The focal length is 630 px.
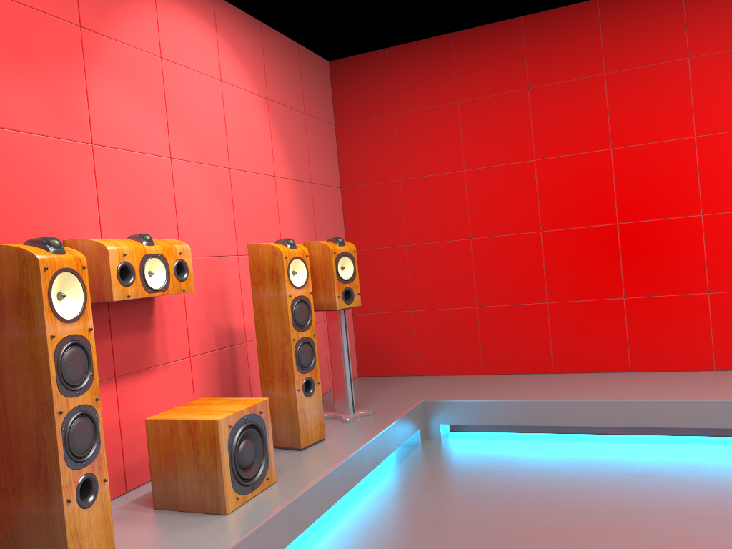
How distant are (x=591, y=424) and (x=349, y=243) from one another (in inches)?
68.0

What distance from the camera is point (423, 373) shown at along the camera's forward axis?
4.81 metres

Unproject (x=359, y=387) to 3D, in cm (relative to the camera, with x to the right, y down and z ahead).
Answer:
(-4, 82, 461)

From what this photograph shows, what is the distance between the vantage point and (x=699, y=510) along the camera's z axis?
8.56ft

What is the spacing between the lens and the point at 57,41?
2.57m

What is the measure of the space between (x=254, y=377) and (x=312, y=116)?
2027 mm

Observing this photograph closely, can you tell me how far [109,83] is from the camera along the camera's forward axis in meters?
2.82

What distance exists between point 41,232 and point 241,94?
1.71 metres

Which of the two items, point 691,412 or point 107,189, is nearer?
point 107,189

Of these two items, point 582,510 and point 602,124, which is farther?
point 602,124

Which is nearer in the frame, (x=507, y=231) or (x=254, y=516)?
(x=254, y=516)

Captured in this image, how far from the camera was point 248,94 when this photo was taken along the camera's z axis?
386cm

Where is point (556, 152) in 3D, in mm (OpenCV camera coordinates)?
(1309, -838, 4356)

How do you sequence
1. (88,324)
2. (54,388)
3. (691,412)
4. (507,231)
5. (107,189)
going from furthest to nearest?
(507,231) > (691,412) > (107,189) > (88,324) > (54,388)

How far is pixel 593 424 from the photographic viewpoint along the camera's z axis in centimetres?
359

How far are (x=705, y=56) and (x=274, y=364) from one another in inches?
129

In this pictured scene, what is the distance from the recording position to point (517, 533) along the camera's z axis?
8.36 feet

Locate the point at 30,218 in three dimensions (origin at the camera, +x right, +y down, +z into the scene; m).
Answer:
(-1.27, -0.21, 2.39)

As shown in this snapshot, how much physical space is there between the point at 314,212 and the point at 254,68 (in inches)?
42.6

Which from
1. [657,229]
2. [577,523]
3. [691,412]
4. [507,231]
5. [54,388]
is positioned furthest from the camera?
[507,231]

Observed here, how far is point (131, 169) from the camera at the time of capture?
2900 mm

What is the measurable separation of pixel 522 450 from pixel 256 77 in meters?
2.75

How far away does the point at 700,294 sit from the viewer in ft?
13.3
